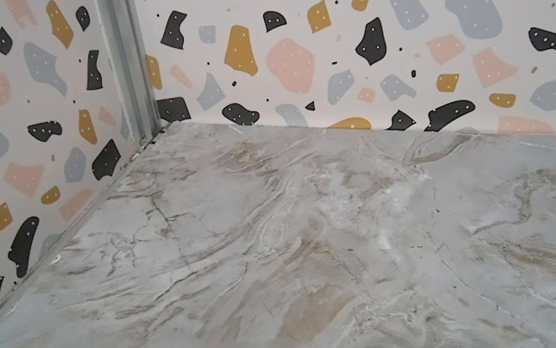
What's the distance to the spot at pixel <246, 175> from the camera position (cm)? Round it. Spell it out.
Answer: forty centimetres
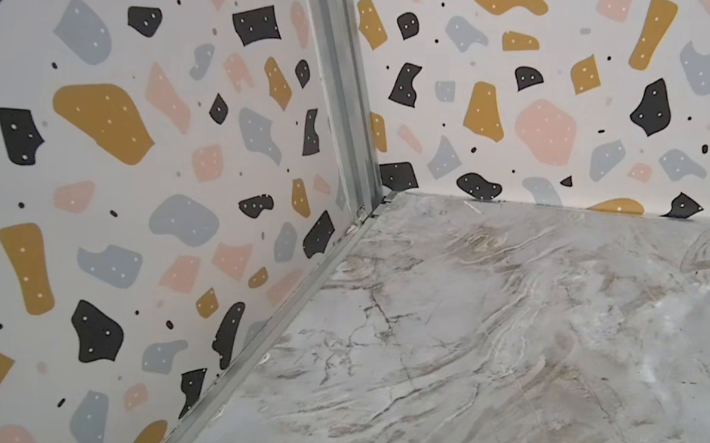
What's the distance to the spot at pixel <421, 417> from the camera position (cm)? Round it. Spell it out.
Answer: thirty centimetres
